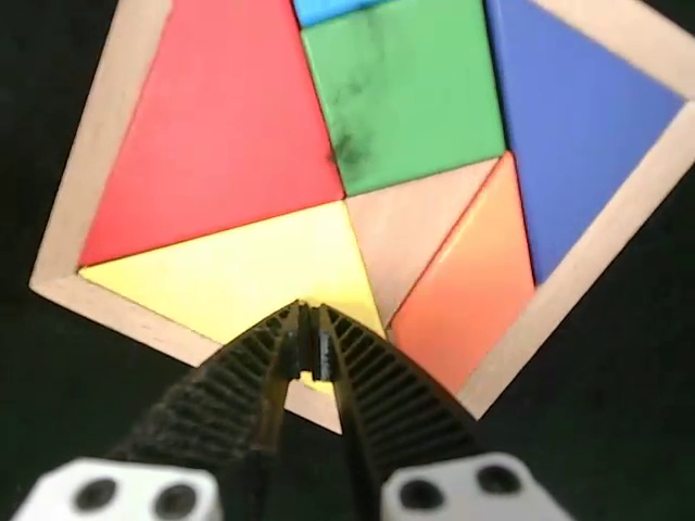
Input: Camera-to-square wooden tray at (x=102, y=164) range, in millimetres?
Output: 118 millimetres
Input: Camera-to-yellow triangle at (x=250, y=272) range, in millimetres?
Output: 127 millimetres
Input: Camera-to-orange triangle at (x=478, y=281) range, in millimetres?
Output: 126 millimetres
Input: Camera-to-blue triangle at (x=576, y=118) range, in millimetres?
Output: 110 millimetres
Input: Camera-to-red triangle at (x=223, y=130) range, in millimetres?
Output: 114 millimetres
